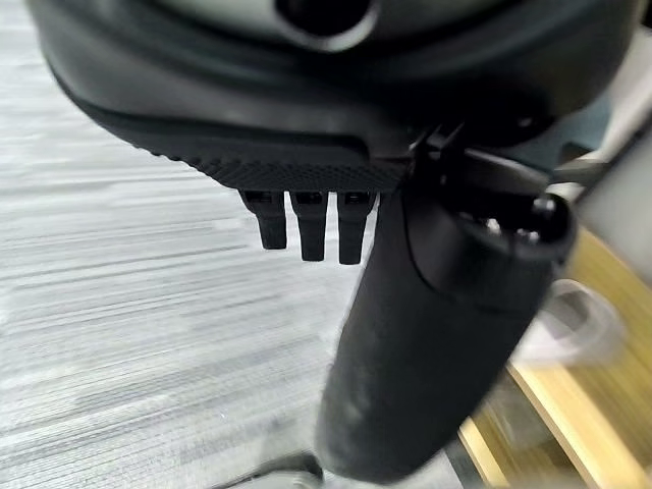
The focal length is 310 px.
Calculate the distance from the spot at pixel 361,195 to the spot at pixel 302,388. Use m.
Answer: Approximately 0.507 m.
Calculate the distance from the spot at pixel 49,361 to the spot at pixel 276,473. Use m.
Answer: Approximately 0.396 m.
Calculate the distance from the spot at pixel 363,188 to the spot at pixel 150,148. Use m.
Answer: Approximately 0.047 m.
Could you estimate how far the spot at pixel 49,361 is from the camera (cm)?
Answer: The camera is 48.9 cm from the spot at pixel 49,361.
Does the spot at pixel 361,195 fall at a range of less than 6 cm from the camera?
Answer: No
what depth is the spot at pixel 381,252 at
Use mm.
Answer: It's roughly 69 mm from the lens.
